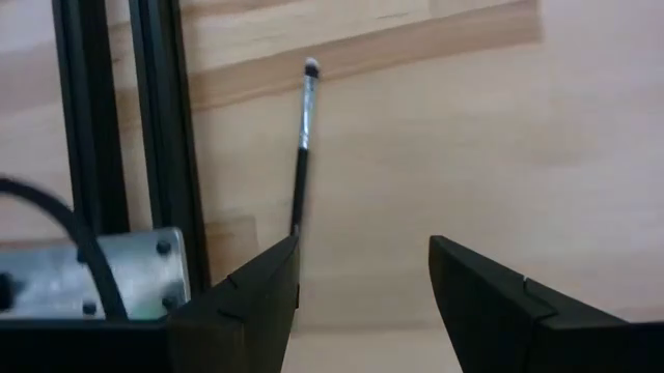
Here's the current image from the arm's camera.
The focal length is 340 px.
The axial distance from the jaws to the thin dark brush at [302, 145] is 10.5 centimetres.
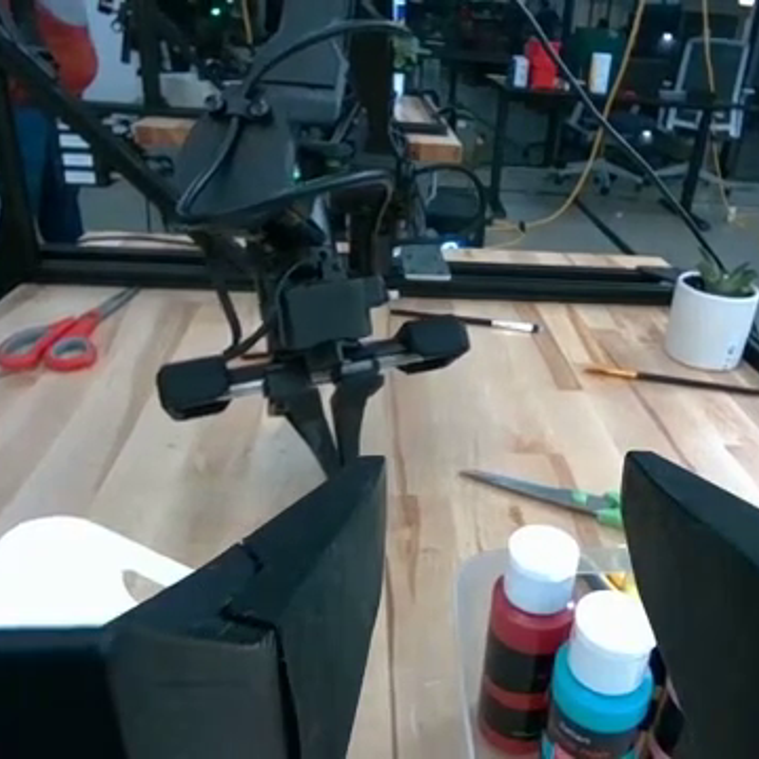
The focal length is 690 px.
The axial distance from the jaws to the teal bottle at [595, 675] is 8.3 centimetres.
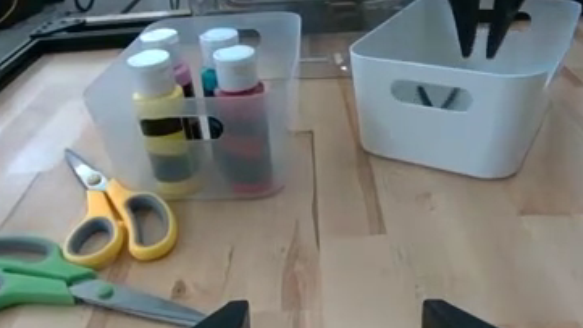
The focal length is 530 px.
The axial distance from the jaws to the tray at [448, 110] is 26.5 centimetres.
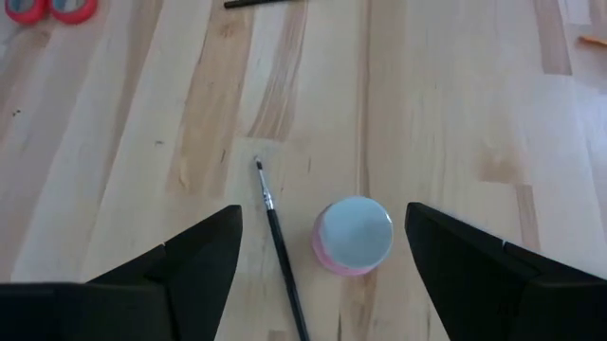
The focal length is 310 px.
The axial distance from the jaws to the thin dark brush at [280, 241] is 8.3 centimetres.
